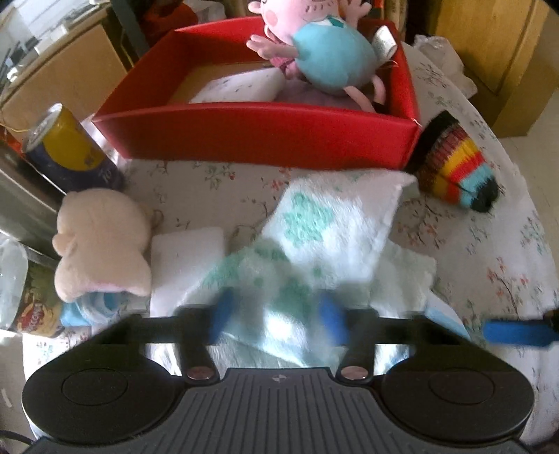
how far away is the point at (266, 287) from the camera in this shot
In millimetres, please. Depth: 157 mm.
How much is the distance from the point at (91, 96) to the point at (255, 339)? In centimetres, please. Best guess: 66.1 cm.
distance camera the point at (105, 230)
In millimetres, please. Somewhere near 143 mm.
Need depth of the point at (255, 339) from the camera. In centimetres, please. Depth: 14.9 cm.
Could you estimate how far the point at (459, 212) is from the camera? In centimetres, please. Somewhere near 17.9 cm.
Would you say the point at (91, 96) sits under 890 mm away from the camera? Yes
